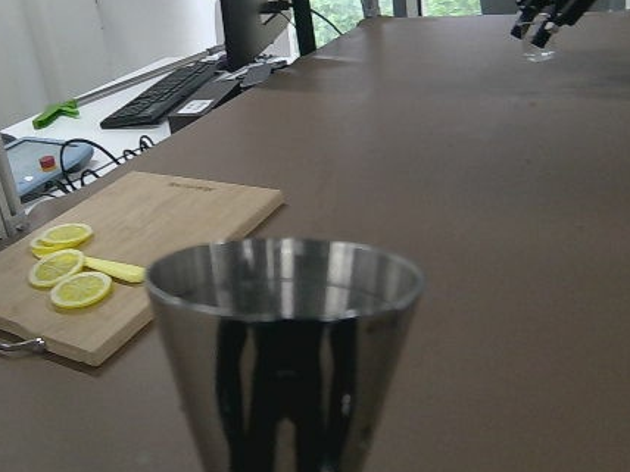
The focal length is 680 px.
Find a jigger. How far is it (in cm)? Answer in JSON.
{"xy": [281, 331], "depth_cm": 14.1}
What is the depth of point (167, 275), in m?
0.176
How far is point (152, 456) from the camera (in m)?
0.472
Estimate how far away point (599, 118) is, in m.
0.909
